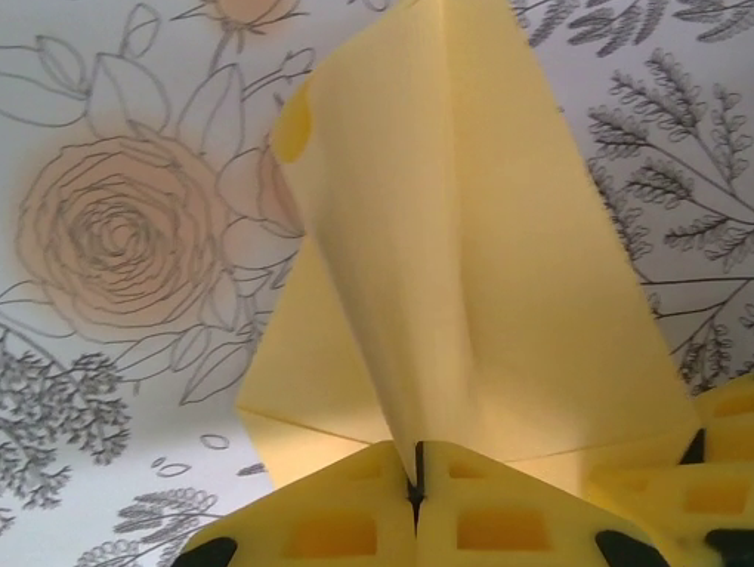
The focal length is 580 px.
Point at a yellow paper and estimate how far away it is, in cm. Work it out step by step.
Pixel: (490, 311)
Edge pixels: (266, 336), (593, 188)
Size in the image = √((593 − 266)² + (336 − 188)²) = 359 px
Physical size ≈ 8.0 cm
Distance = focal length × physical size ÷ size in the image = 580 × 8.0 ÷ 359 = 12.9 cm
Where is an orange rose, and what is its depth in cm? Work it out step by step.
Pixel: (124, 218)
Edge pixels: (20, 255), (227, 221)
Size in the image = √((227 − 20)² + (255 − 221)²) = 210 px
Physical size ≈ 4.0 cm
Distance = focal length × physical size ÷ size in the image = 580 × 4.0 ÷ 210 = 11.0 cm
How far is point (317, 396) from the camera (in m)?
0.125
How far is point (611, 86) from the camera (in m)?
0.130
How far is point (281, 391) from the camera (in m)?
0.124
